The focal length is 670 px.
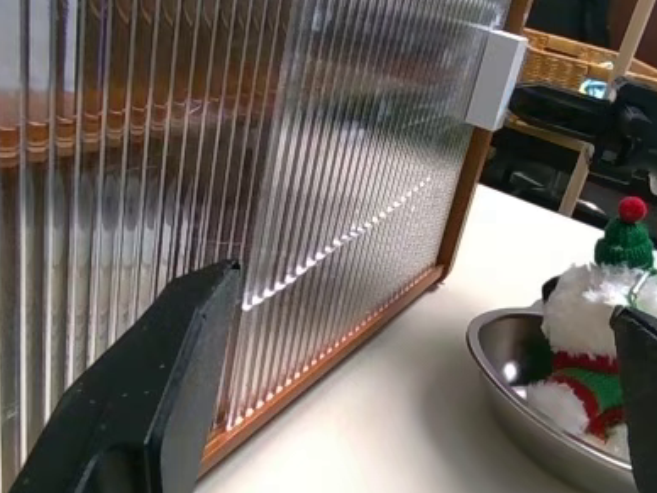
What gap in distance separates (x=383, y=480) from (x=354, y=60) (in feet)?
0.595

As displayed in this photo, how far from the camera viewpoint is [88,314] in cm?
18.0

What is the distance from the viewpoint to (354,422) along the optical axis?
0.327 meters

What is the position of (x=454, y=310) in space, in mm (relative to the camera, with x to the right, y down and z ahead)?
(84, 43, 438)

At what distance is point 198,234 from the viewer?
0.209m

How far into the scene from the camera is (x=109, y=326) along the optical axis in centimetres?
18.9

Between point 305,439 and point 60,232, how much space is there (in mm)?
183

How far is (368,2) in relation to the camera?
9.49 inches

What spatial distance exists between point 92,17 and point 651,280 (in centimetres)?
28.2

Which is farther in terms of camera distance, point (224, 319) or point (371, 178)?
point (371, 178)

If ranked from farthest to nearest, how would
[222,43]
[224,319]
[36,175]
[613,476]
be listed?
[613,476]
[222,43]
[36,175]
[224,319]

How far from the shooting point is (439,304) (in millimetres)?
444

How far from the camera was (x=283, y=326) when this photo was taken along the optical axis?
11.19 inches

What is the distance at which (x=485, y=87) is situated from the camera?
0.371 metres

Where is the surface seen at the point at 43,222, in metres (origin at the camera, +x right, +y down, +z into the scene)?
(-0.064, -0.005, 0.157)

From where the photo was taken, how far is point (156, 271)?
19.8cm

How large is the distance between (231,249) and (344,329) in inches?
5.30

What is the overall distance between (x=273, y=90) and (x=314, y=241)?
8.0 cm

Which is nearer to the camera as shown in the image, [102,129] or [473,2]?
[102,129]

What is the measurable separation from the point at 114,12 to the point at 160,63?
0.064 feet

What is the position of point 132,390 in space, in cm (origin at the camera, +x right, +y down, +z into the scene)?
(-2.1, 1.6, 7.5)

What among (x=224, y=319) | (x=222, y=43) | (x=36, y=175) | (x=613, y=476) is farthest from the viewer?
(x=613, y=476)
